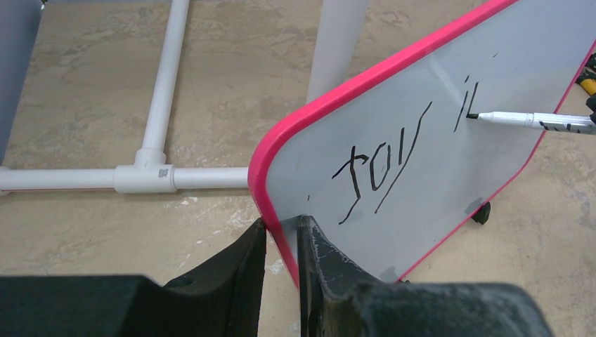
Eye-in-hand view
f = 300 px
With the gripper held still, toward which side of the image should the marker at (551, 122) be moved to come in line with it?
left
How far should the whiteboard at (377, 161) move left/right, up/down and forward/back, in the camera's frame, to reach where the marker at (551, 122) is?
right 110 millimeters, up 24 millimeters, forward 21 millimeters
